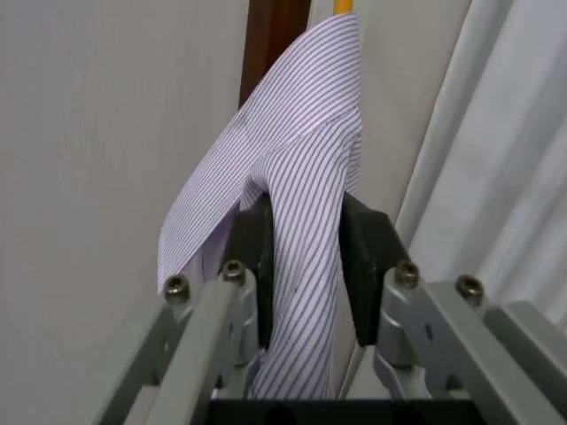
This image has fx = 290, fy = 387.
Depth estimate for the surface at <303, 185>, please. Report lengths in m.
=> 0.119 meters
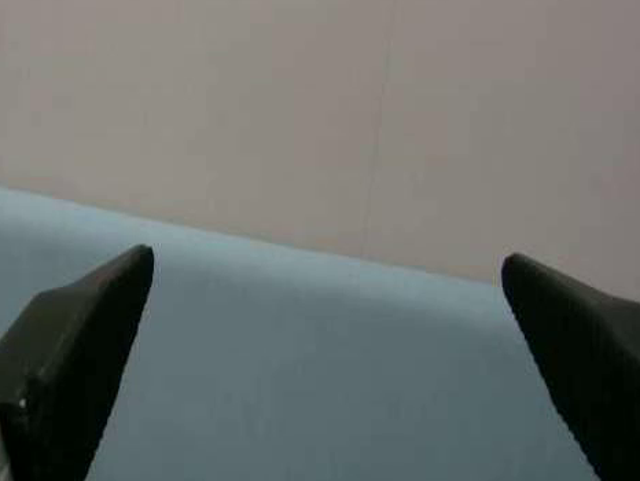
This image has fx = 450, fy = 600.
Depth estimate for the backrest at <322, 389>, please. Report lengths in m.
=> 0.366 meters
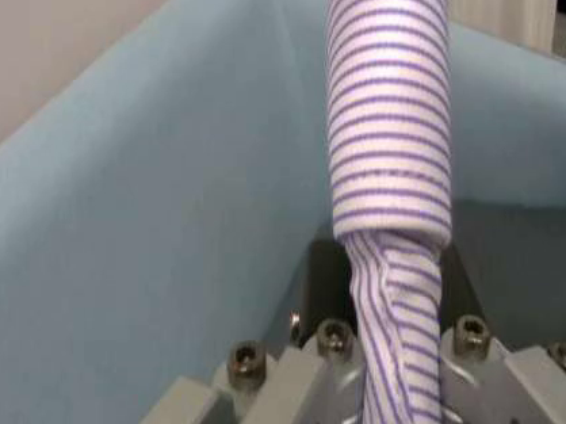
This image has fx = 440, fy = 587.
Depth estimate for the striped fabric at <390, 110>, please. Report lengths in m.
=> 0.110 meters
